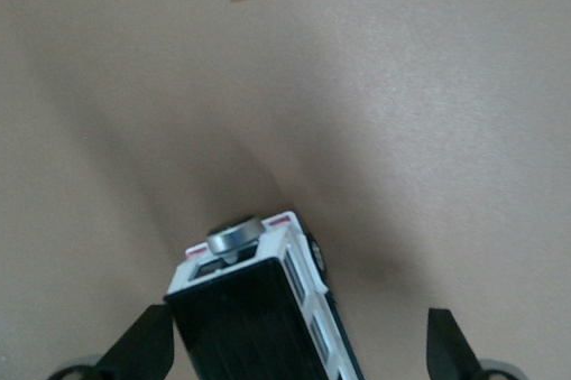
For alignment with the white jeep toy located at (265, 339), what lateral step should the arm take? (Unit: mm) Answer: I'd say 11 mm to the left.
